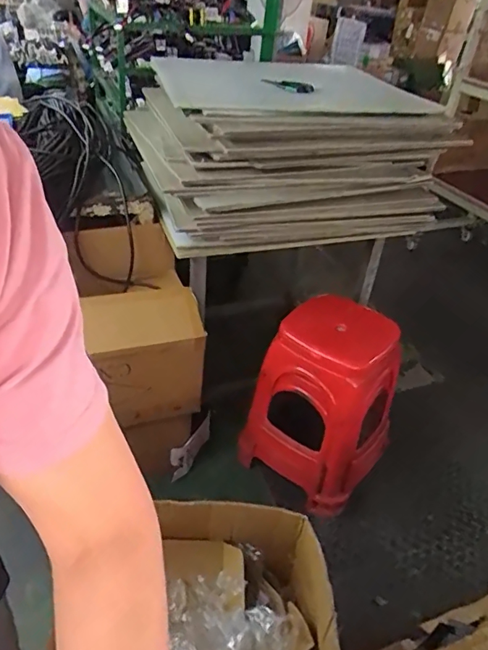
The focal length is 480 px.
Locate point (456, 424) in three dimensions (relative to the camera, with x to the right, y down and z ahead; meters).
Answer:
(0.733, 0.344, 1.664)

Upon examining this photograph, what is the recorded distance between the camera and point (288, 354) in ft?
4.127

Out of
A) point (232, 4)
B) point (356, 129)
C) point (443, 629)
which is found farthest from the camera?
point (232, 4)

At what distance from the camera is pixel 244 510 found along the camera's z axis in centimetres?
101.0

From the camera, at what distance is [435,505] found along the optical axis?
1487mm

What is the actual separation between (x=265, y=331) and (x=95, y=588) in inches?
67.65

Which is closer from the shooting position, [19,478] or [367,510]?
[19,478]

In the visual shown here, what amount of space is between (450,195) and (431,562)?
189.5cm

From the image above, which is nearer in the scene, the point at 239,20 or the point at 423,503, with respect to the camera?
the point at 423,503

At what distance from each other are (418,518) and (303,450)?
1.472 ft

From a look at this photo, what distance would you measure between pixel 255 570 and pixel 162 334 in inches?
22.89

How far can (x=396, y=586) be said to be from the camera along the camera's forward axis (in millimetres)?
1264

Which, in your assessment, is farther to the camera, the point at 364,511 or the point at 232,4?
the point at 232,4

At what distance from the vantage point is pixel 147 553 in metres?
0.312

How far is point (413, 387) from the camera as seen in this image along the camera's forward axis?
6.400 ft

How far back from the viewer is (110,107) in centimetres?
229.5

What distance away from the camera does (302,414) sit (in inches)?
51.09

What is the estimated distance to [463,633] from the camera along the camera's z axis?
0.941m

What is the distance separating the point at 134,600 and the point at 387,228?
1172 millimetres

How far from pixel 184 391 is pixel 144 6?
1.458 metres

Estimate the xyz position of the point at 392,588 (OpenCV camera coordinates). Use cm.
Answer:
(38.7, 68.6, 125.8)

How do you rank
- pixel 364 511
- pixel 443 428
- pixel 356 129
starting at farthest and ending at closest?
pixel 443 428, pixel 364 511, pixel 356 129

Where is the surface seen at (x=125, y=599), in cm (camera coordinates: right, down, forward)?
(-7.5, 17.3, 30.3)
